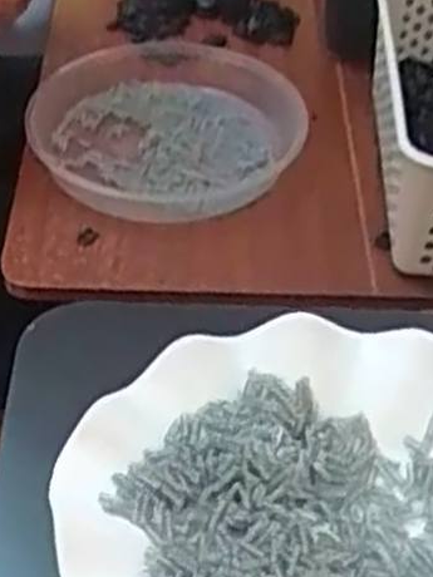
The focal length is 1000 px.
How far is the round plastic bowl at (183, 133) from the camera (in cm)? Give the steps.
Edges: (24, 128), (308, 128)
True size: about 25.3 cm
Size in pixels = 308 - 24 = 284 px
Distance = focal length * true size / size in pixels = 1000 * 25.3 / 284 = 89.1 cm
